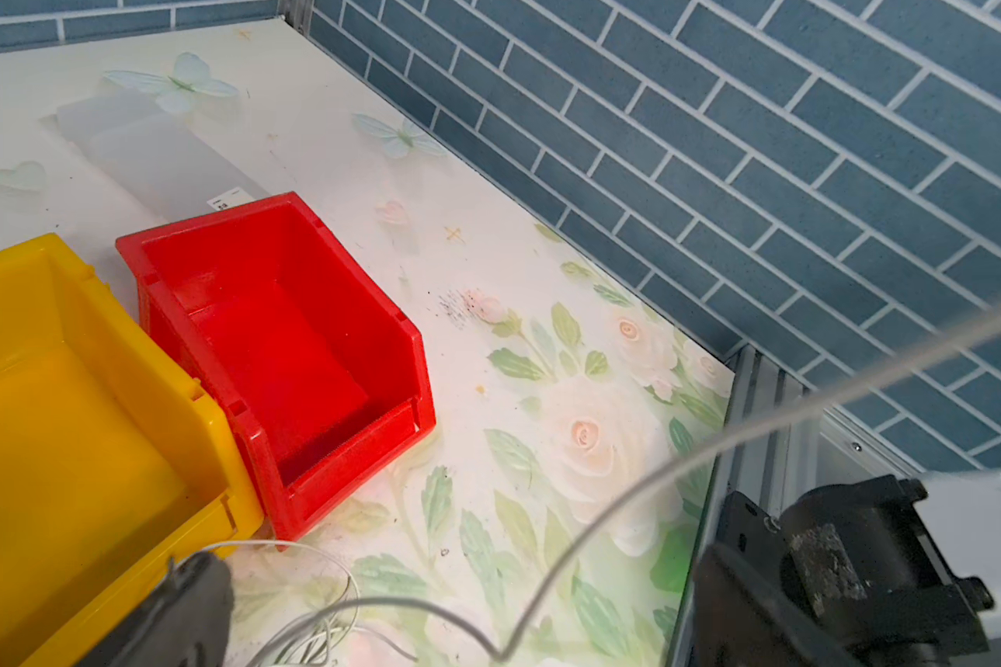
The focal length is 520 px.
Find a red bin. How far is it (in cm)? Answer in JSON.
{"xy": [260, 303], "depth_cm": 38.8}
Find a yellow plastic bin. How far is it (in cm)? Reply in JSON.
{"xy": [12, 458], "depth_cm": 27.2}
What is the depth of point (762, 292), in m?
0.56
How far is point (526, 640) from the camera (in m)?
0.31
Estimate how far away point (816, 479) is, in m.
0.49
